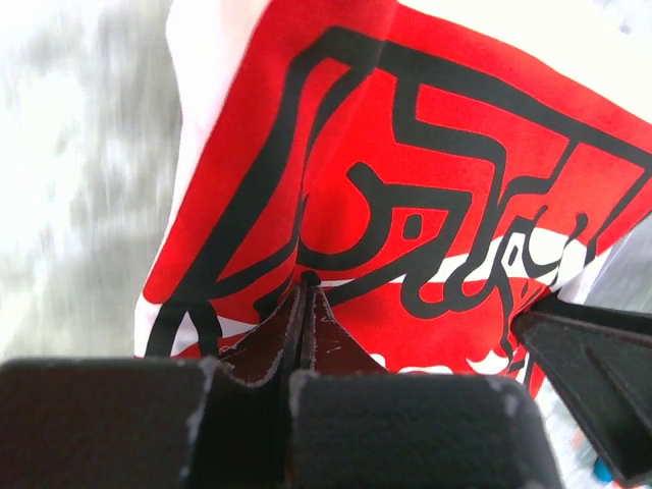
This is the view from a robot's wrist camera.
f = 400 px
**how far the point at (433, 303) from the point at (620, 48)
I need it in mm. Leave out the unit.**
127

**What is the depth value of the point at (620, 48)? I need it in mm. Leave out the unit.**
158

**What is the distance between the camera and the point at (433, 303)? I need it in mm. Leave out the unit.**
163

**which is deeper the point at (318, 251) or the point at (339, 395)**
point at (318, 251)

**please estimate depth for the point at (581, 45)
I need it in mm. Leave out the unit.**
148

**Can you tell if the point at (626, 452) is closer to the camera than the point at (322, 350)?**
nope

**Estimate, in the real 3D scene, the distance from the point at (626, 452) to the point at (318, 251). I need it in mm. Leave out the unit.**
158

